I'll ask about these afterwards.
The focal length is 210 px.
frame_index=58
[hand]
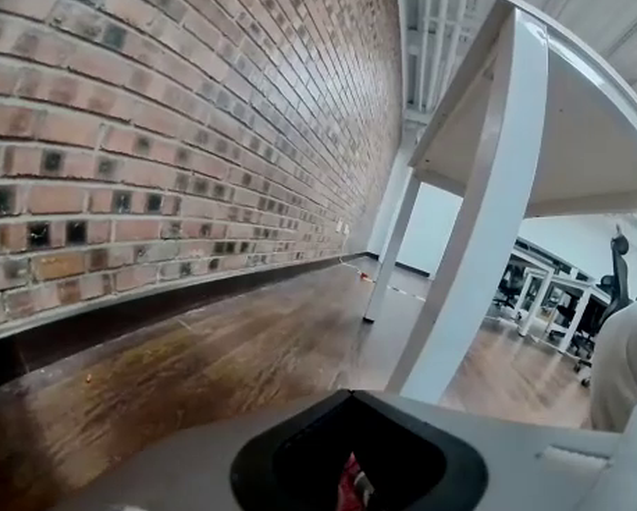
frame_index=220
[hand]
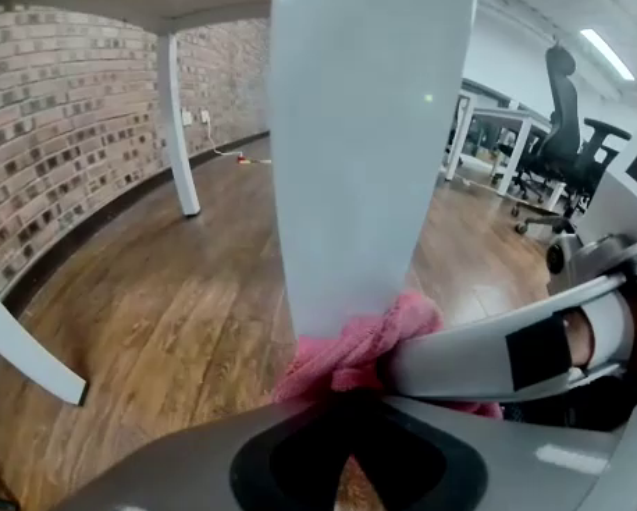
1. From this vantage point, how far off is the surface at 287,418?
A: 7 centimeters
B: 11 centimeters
A: 7 centimeters
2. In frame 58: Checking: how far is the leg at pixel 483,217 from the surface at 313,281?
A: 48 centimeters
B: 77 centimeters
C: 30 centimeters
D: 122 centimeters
D: 122 centimeters
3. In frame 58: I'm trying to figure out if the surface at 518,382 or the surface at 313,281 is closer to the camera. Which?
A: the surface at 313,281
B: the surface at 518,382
B: the surface at 518,382
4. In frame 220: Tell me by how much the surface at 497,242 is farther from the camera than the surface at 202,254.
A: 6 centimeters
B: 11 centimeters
B: 11 centimeters
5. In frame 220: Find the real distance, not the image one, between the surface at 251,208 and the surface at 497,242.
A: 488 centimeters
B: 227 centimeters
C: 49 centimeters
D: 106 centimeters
D: 106 centimeters
